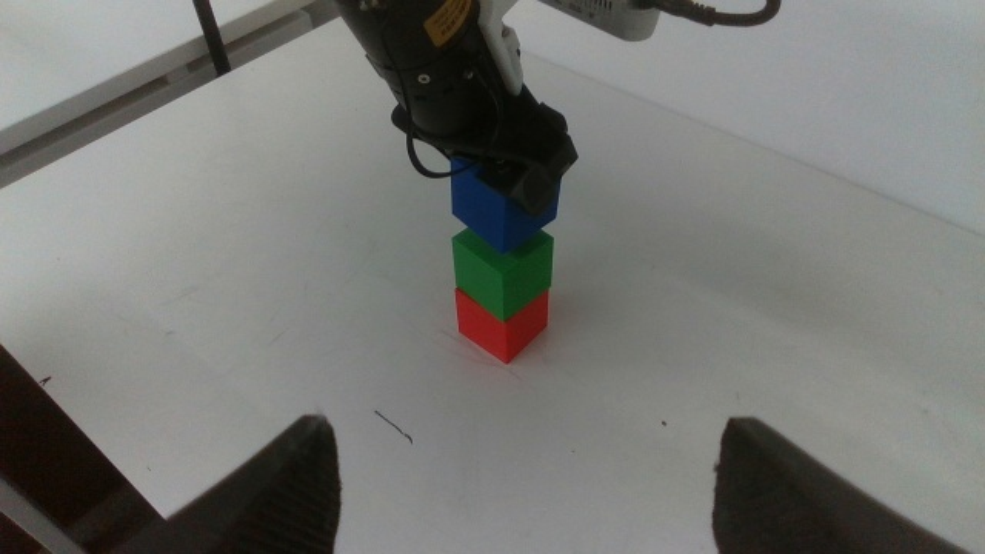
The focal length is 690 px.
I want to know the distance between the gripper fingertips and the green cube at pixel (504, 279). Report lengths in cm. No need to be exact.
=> 33
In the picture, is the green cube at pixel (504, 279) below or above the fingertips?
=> above
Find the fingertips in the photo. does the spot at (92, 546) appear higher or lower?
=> lower
